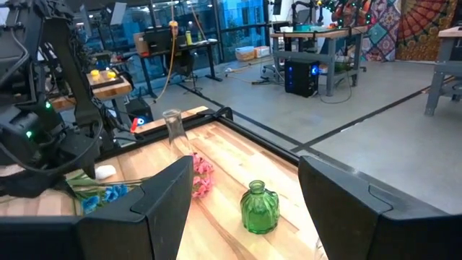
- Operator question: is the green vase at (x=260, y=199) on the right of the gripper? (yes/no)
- Yes
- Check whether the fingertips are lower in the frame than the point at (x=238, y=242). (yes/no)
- No
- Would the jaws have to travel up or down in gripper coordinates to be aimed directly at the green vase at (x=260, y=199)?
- Down
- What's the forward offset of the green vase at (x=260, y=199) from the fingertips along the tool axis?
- 8.5 in
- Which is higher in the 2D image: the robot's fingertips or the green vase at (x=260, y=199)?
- The robot's fingertips
